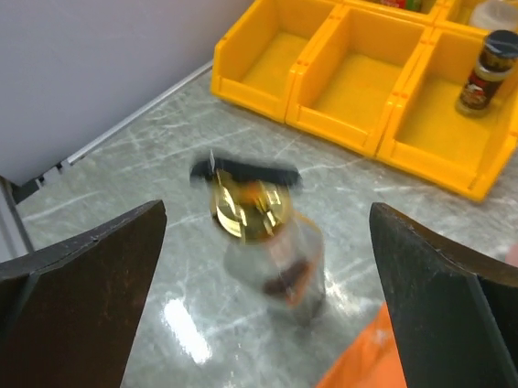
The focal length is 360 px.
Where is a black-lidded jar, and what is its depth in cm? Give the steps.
Pixel: (503, 48)
Opposite edges: (461, 113), (513, 32)
Span in pixels = √((513 - 461)² + (113 - 32)²) = 96 px
Physical span ≈ 10.7 cm
Distance = focal length · physical span / span in pixels = 360 · 10.7 / 96 = 40.1 cm
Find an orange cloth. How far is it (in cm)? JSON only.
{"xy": [369, 364], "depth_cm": 33.0}
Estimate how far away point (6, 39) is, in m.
0.404
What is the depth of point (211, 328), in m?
0.378
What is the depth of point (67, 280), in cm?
8.4
